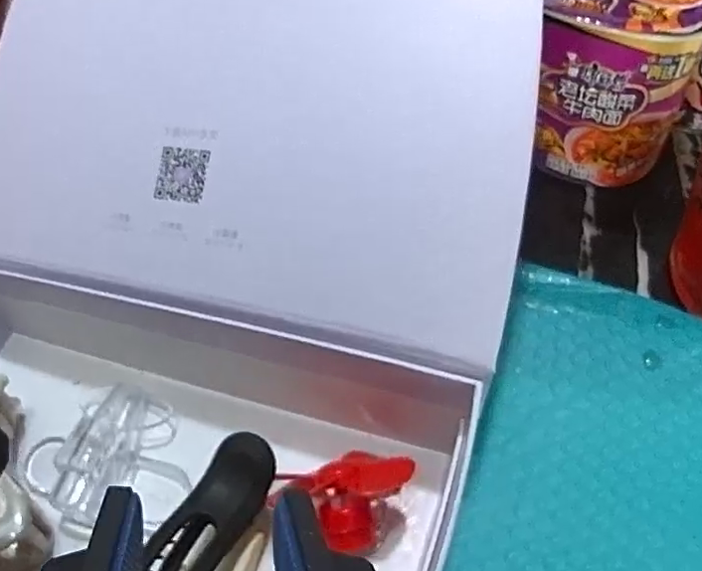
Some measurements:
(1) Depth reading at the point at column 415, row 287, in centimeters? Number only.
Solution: 18.2
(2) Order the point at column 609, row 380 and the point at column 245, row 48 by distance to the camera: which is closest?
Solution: point at column 245, row 48
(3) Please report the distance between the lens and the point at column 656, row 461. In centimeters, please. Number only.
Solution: 21.0
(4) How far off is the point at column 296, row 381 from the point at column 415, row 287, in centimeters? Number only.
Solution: 5.8
